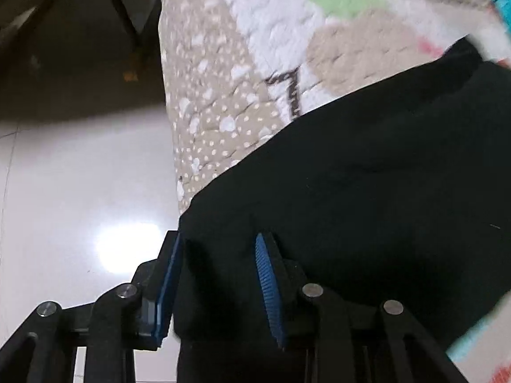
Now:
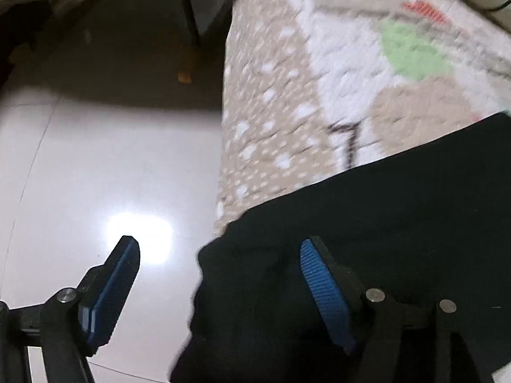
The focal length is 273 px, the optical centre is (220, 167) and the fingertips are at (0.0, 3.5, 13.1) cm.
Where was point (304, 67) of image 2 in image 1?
[232, 30]
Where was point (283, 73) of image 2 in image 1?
[213, 41]
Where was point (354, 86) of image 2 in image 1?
[285, 37]
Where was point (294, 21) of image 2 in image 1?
out of view
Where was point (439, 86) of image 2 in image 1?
[376, 19]
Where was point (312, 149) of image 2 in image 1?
[253, 105]
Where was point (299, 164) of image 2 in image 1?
[244, 123]
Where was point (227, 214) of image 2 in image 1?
[187, 192]
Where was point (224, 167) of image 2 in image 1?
[176, 147]
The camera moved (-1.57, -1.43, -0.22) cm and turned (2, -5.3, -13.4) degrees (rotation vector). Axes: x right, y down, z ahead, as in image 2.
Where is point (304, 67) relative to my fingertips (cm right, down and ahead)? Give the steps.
Same point in image 1: (232, 30)
Lens distortion: too large to triangulate
Estimated depth ~ 20.1 cm
Right of the camera ~ 6.8 cm
Down from the camera ~ -8.0 cm
Offset = (right, down, depth) - fingertips = (6.8, -8.0, 20.1) - (0.0, 3.5, 13.1) = (6.8, -11.5, 7.0) cm
Between the fingers? no
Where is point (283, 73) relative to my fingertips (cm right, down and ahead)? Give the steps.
Same point in image 1: (213, 41)
Lens distortion: too large to triangulate
Estimated depth ~ 21.0 cm
Right of the camera ~ 5.2 cm
Down from the camera ~ -7.7 cm
Offset = (right, down, depth) - fingertips = (5.2, -7.7, 21.0) - (0.0, 3.5, 13.1) = (5.2, -11.2, 7.9) cm
Between the fingers? no
